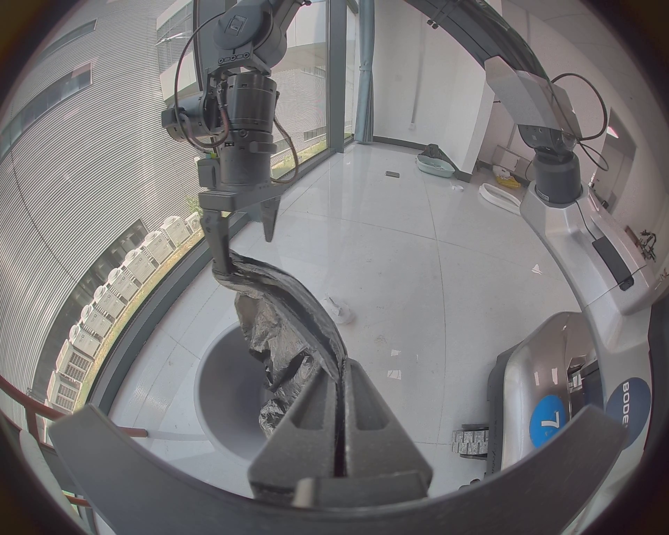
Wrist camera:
Q: How far is the point at (429,242) to the point at (408,410) in metres? Format: JSON
A: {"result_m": 0.67}
Q: How far is the point at (446,344) to the point at (365,117) in metres? Format: JSON
A: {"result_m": 2.59}
Q: How far is the point at (481,175) to the point at (433,138) in metres? Format: JSON
A: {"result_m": 0.89}
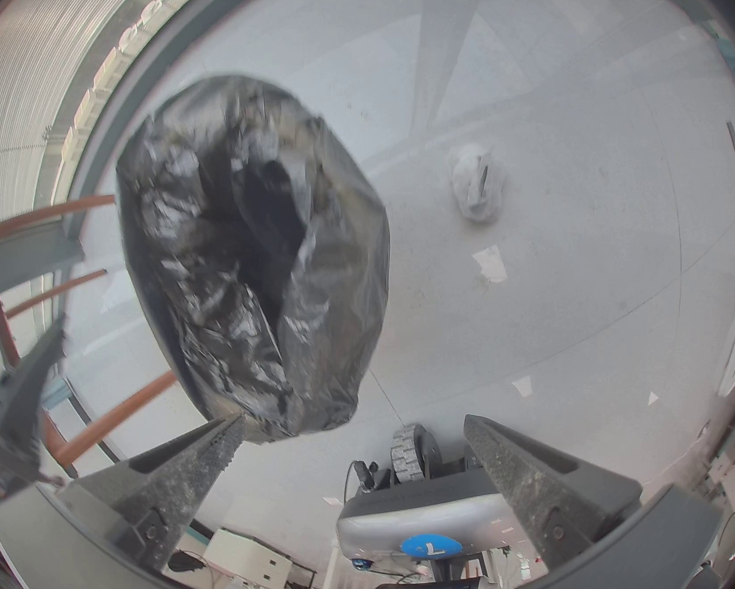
Q: How far is the point at (391,415) to the point at (553,259) in metres? Format: JSON
A: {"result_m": 0.44}
Q: How far is the point at (422,496) to the point at (491,394) in metres? Format: JSON
A: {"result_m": 0.24}
Q: How far is the point at (368,101) to the point at (255,451) in metres? Format: JSON
A: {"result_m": 0.91}
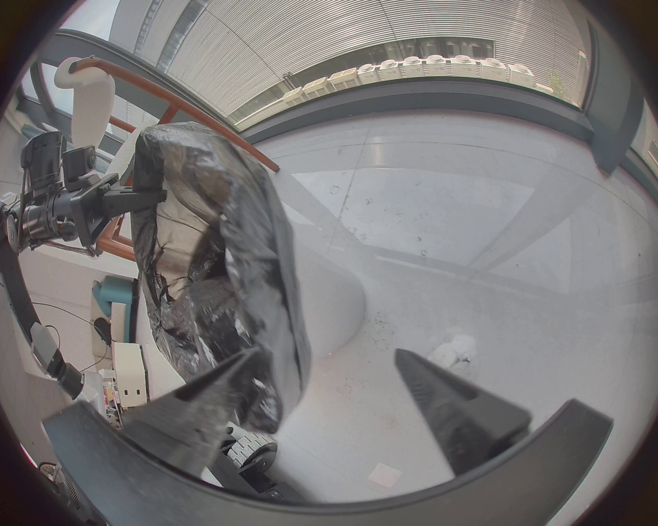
Q: How far is the point at (316,239) to the point at (386,285) in metres? Format: JSON
A: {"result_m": 0.19}
Q: How far is the point at (406,227) to the point at (372,418) in metres? Format: JSON
A: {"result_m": 0.37}
Q: How far is the point at (301,410) to the point at (393,208) in metres? Format: JSON
A: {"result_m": 0.49}
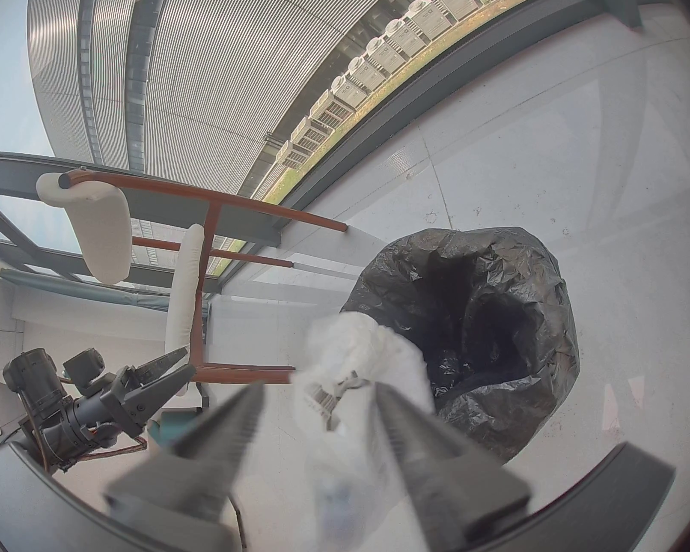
Q: How far is the point at (450,133) to the point at (288,153) in metres? Format: JSON
A: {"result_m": 0.50}
Q: How far is the point at (499,218) to the point at (459,183) in metres? Format: JSON
A: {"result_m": 0.12}
Q: How far is the point at (278,195) to the point at (472,150) in metres? Format: JSON
A: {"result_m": 0.75}
